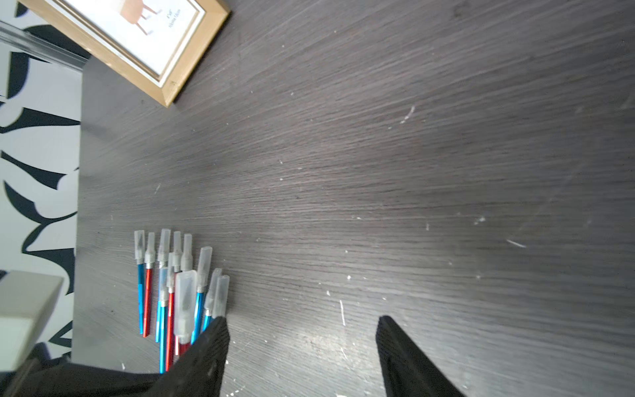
Prompt: Find out if point 429,359 is farther than 9.7 cm from the camera
Response: No

Prompt: Kindly provide the distance between point 410,22 and point 429,359. Answer in cm. Just the number.
Response: 17.6

Prompt: What is the depth value of point 232,310 (cm)? Just the number.
Response: 23.7

Prompt: camera to point 155,155 distance pls
Answer in cm. Just the number.
Response: 34.9

Prompt: Compute the depth of point 410,22 in camera coordinates. Answer in cm. Just the number.
Response: 14.7

